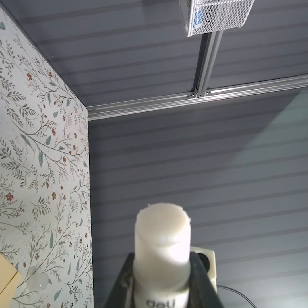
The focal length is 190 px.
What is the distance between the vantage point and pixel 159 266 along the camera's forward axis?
0.071 m

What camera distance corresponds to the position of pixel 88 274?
582 millimetres

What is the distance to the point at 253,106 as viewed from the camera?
74.7 cm

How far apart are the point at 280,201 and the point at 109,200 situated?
60.0 centimetres

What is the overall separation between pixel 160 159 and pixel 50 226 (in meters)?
0.409

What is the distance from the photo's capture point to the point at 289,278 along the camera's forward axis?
58.1 centimetres

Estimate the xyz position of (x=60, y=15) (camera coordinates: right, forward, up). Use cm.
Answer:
(-20.8, 43.8, 29.0)

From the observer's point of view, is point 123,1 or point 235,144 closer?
point 123,1

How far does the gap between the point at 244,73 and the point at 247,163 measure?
307 mm

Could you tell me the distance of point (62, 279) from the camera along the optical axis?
1.467ft

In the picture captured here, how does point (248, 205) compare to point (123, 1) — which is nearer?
point (123, 1)

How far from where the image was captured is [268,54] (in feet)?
2.004

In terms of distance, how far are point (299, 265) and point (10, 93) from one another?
2.883 ft

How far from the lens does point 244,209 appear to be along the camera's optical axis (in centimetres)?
64.7

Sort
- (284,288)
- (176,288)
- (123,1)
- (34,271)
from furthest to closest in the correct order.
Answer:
(284,288) → (123,1) → (34,271) → (176,288)

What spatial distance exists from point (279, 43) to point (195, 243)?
2.120ft

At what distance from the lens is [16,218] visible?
34.4 cm

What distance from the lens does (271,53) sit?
608 mm

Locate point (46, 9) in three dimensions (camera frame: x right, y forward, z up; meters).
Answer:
(-0.232, 0.423, 0.292)

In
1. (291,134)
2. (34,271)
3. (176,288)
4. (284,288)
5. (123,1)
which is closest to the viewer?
(176,288)

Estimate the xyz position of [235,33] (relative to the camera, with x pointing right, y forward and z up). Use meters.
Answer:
(0.228, 0.523, 0.312)

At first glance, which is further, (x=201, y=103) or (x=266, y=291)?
(x=201, y=103)

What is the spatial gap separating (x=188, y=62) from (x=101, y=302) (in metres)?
0.769
